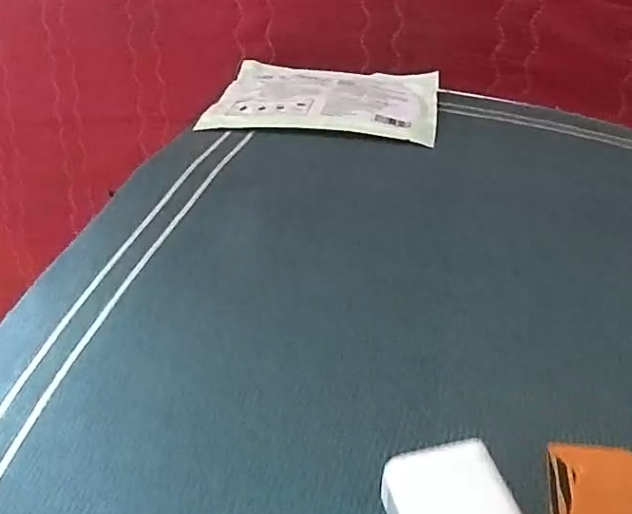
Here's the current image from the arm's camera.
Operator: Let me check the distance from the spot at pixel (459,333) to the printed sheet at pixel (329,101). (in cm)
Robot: 21.3
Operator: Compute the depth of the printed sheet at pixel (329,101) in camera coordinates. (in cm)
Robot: 37.0
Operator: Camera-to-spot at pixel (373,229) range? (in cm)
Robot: 26.0
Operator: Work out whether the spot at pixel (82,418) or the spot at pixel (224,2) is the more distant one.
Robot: spot at pixel (224,2)
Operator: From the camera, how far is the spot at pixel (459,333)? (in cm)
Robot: 20.5
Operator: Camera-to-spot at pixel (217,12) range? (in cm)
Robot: 44.4
